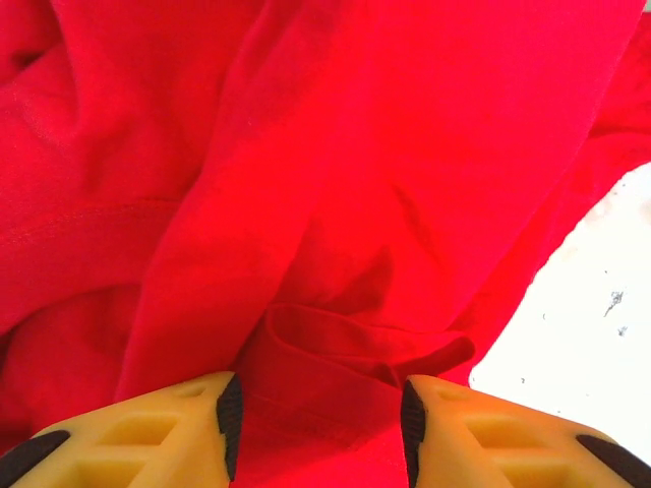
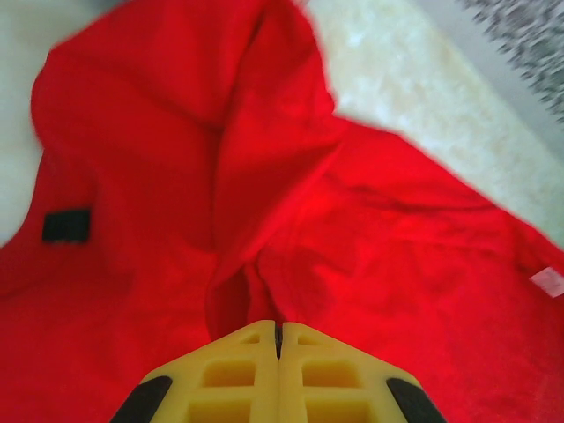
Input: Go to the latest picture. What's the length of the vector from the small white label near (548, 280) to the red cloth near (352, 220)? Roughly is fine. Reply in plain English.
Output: Close to 324 mm.
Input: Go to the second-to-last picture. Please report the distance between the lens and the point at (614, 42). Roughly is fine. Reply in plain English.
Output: 116 mm from the camera.
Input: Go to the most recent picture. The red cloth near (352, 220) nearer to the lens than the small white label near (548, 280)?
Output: Yes
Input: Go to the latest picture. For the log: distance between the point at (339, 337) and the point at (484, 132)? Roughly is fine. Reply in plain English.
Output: Looks like 351 mm.
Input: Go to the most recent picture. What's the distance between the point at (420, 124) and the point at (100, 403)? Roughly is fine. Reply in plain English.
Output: roughly 348 mm
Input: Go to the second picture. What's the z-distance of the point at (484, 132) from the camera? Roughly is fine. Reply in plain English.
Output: Roughly 436 mm from the viewpoint.
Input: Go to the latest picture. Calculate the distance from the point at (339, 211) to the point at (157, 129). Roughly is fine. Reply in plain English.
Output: Roughly 145 mm in a straight line.
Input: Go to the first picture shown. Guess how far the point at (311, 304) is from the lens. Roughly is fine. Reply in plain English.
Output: It's 127 mm away.
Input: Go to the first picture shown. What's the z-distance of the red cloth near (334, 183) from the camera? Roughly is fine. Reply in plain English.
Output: Close to 122 mm.
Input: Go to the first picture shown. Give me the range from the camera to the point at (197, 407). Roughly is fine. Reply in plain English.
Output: Around 73 mm.
